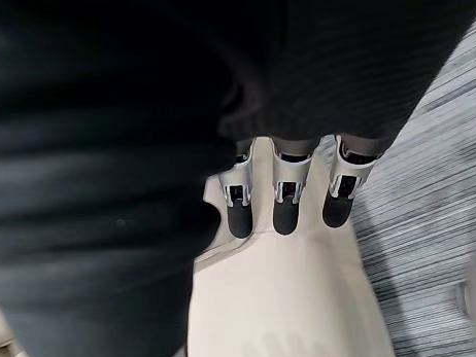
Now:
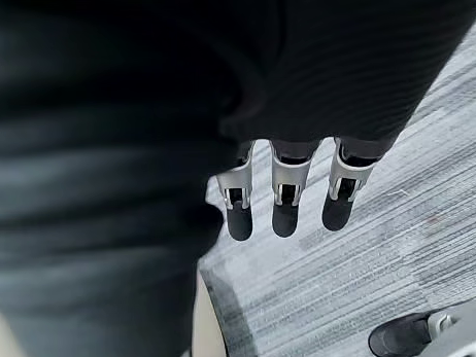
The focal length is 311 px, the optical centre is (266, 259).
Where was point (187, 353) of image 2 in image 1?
on the gripper
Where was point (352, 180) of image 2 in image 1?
on the gripper
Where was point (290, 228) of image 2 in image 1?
on the gripper
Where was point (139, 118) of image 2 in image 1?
on the gripper
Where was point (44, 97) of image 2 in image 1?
on the gripper
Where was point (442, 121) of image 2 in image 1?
out of view
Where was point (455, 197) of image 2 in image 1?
out of view
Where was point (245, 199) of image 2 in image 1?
on the gripper
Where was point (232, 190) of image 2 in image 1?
on the gripper
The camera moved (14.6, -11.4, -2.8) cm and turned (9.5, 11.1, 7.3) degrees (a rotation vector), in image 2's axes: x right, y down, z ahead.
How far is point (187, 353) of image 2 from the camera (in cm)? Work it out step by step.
Match in image 1: it moves with the camera, so can't triangulate
Depth ≈ 7.0 cm
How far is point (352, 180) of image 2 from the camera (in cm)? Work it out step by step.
Match in image 1: it moves with the camera, so can't triangulate
Depth ≈ 14.2 cm
